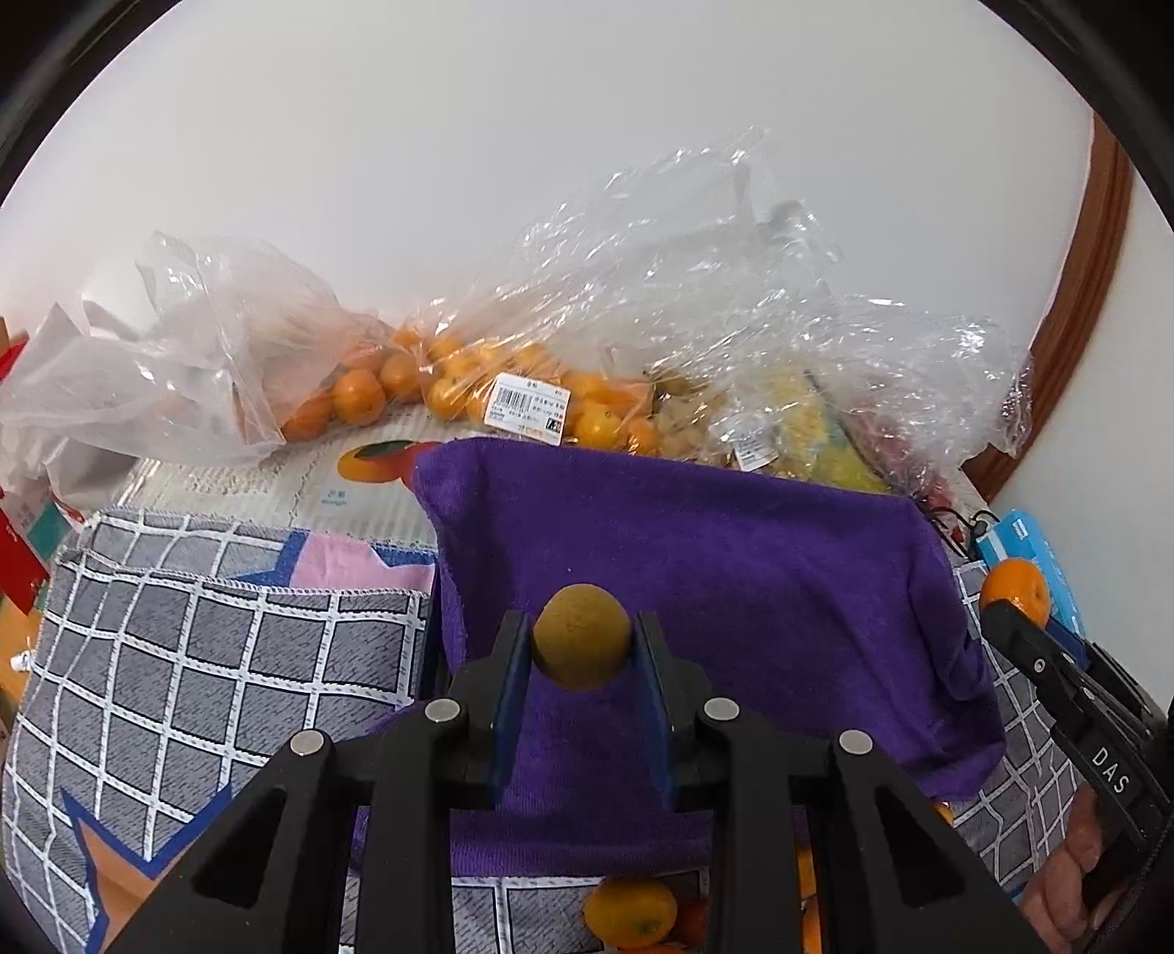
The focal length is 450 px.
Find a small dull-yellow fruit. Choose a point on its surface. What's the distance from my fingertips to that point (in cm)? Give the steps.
Where the fingertips would meet: pixel (579, 627), depth ≈ 13.1 cm
Small dull-yellow fruit: pixel (582, 635), depth ≈ 11.0 cm
Forward = object depth − fingertip depth = 11.0 − 13.1 = -2.1 cm
Right of the fingertips ≈ 0.1 cm
Down from the fingertips ≈ -0.3 cm
Distance = √(forward² + right² + down²) = √((-2.1)² + 0.1² + (-0.3)²) = 2.1 cm
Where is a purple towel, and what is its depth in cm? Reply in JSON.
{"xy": [734, 558], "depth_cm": 26.0}
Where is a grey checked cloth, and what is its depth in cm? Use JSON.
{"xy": [221, 646], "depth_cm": 16.2}
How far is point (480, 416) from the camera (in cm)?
29.5
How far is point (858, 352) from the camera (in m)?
0.27
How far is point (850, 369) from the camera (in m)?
0.28
